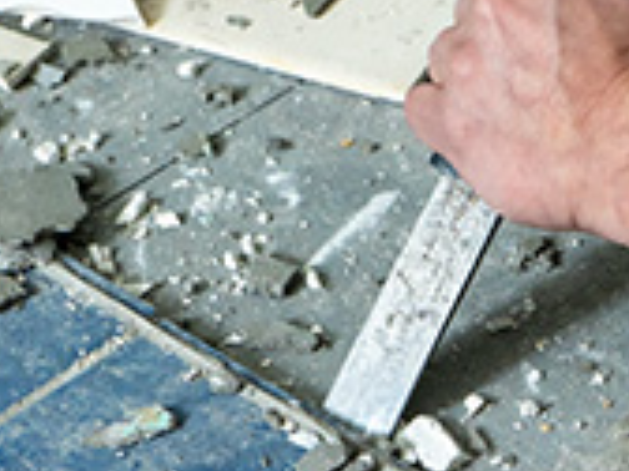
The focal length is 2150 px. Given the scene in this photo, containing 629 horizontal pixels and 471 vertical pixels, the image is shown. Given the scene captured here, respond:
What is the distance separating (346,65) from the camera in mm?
2702

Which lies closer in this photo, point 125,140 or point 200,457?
point 200,457

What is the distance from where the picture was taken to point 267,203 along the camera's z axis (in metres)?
2.52

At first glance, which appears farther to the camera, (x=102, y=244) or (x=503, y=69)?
(x=102, y=244)

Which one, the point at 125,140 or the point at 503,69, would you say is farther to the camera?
the point at 125,140

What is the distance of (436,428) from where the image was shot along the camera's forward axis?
7.16 ft

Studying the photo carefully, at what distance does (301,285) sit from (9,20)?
2.18 feet

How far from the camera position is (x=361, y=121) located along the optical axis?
2638 mm

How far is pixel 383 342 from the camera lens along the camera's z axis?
87.6 inches

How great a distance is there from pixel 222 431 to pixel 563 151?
506 mm

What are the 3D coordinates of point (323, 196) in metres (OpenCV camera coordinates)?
(0.01, -0.05, 2.52)

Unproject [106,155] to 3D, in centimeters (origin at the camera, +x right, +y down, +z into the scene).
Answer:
(-25, -10, 261)

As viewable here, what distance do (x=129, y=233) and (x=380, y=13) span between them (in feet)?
1.66

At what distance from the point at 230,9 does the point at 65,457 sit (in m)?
0.82

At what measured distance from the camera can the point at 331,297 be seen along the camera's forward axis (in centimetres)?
238

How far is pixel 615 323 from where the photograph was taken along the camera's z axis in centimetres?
231

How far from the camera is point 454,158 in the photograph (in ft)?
6.74

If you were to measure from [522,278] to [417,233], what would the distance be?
169 millimetres

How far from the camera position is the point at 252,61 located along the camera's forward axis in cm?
273

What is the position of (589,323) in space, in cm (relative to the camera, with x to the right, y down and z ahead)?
(30, 9, 231)

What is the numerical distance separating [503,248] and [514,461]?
1.12ft
